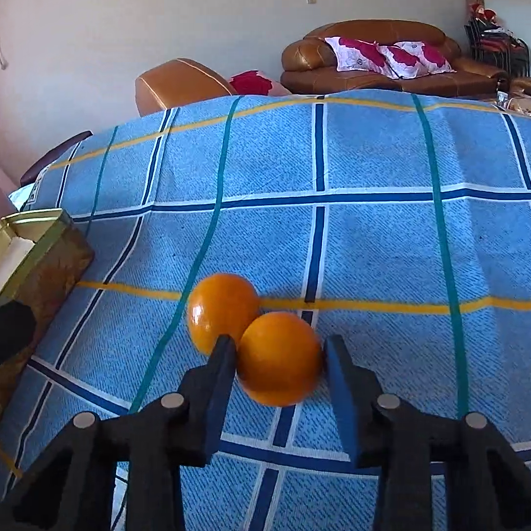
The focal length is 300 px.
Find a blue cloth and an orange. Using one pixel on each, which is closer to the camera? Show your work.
Blue cloth: at (482, 254), depth ≈ 14.9 cm
Orange: at (280, 361), depth ≈ 10.8 cm
Comparison: 10.8 < 14.9
Closer to the camera: orange
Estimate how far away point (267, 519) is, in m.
0.09
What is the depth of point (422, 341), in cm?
13.1
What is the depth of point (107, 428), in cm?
6.4
